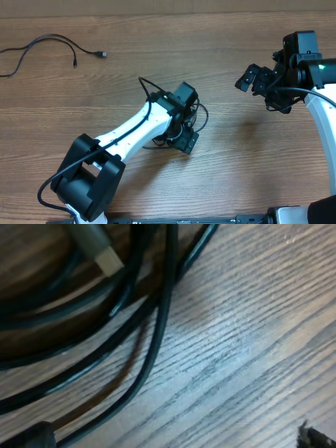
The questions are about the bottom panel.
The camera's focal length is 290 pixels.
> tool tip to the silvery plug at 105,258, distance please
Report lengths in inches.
2.5 inches.
